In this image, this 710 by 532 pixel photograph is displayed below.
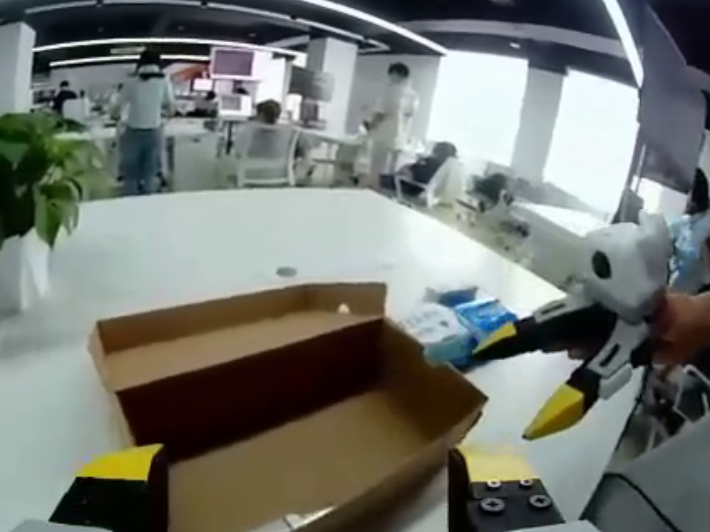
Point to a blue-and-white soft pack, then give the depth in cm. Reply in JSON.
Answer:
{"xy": [461, 322], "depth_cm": 47.5}

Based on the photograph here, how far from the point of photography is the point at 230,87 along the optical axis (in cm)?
321.7

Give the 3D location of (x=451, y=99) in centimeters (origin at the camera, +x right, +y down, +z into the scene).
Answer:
(167.2, -277.3, 534.3)

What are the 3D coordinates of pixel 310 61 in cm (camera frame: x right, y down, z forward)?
(-67.8, -388.1, 588.5)

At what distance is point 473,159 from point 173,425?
564.8 centimetres

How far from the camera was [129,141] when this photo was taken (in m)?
2.21

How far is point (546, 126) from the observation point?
431.9 centimetres

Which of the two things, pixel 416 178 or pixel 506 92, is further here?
pixel 506 92

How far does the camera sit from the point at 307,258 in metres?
0.71

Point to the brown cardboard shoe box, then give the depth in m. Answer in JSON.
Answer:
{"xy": [302, 434], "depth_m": 0.320}

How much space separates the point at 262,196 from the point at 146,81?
1936 millimetres

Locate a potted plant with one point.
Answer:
(0, 191)

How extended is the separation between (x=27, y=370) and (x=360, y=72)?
7.35m

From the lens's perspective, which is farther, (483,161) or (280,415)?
(483,161)

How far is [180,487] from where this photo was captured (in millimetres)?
229

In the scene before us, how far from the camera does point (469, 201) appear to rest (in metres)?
4.84

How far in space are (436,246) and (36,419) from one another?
0.93 meters

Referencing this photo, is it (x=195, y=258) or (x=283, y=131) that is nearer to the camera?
(x=195, y=258)

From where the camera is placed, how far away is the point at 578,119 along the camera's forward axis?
3.94m

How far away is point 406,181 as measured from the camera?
12.275ft
